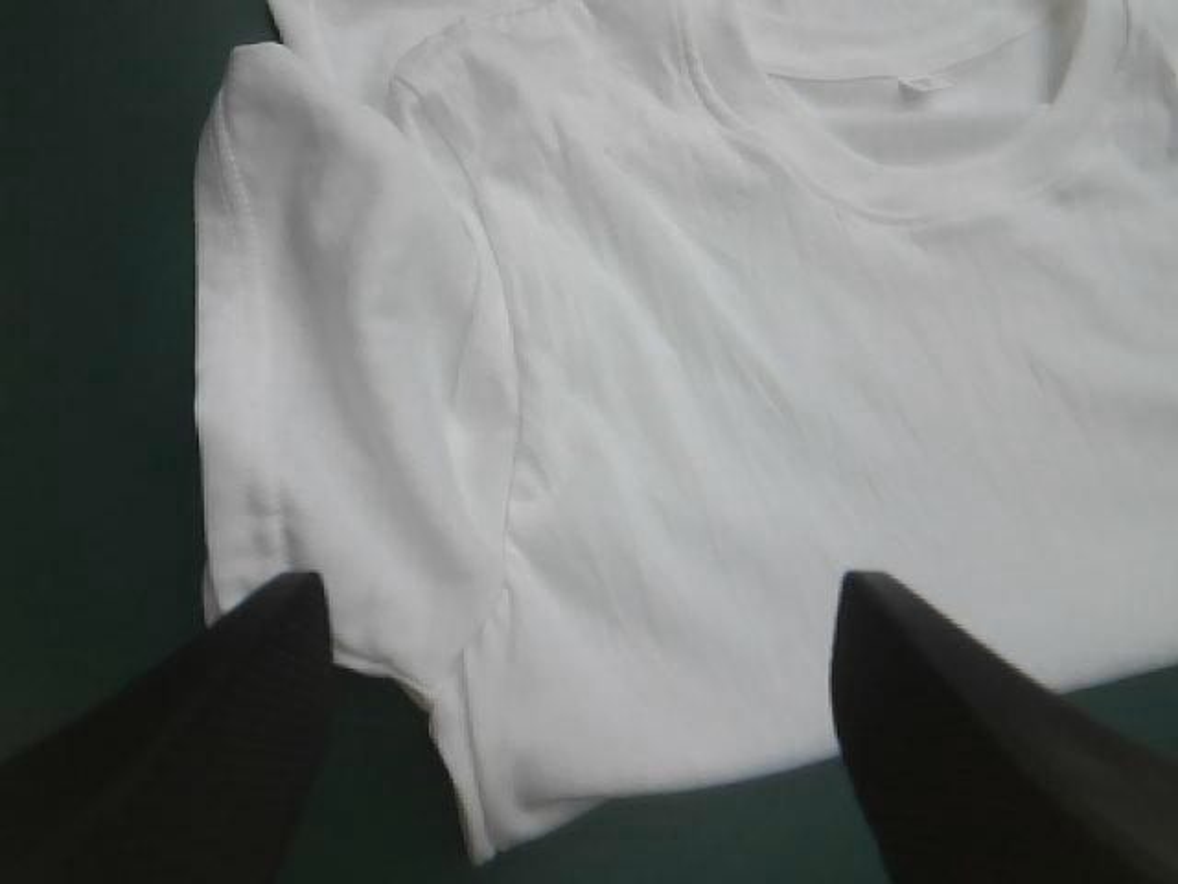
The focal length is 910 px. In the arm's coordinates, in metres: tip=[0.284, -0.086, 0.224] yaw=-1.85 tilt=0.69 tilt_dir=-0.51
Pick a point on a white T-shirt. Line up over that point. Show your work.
White T-shirt: pixel (672, 314)
Where the gripper would land: (494, 664)
Offset right in the image ≈ 0.058 m
Offset up in the image ≈ 0.109 m
Image right, in the arm's axes = (cos(yaw), sin(yaw)) = (cos(-1.85), sin(-1.85)) = (-0.276, -0.961)
Image up, in the arm's axes = (-sin(yaw), cos(yaw)) = (0.961, -0.276)
Move = offset right × image right + offset up × image up = 0.058 × (-0.276, -0.961) + 0.109 × (0.961, -0.276) = (0.089, -0.086) m
New position = tip + move = (0.284, -0.086) + (0.089, -0.086) = (0.373, -0.172) m
Distance to move = √(0.089² + (-0.086)²) = 0.124 m
Already lined up (within 0.02 m)? 0.124 ≥ 0.02, so no
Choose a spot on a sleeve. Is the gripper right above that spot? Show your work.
Sleeve: pixel (358, 400)
Where the gripper would land: (494, 664)
Offset right in the image ≈ -0.040 m
Offset up in the image ≈ 0.074 m
Image right, in the arm's axes = (cos(yaw), sin(yaw)) = (cos(-1.85), sin(-1.85)) = (-0.276, -0.961)
Image up, in the arm's axes = (-sin(yaw), cos(yaw)) = (0.961, -0.276)
Move = offset right × image right + offset up × image up = -0.040 × (-0.276, -0.961) + 0.074 × (0.961, -0.276) = (0.082, 0.018) m
New position = tip + move = (0.284, -0.086) + (0.082, 0.018) = (0.366, -0.068) m
Distance to move = √(0.082² + 0.018²) = 0.084 m
Lined up (within 0.02 m)? 0.084 ≥ 0.02, so no
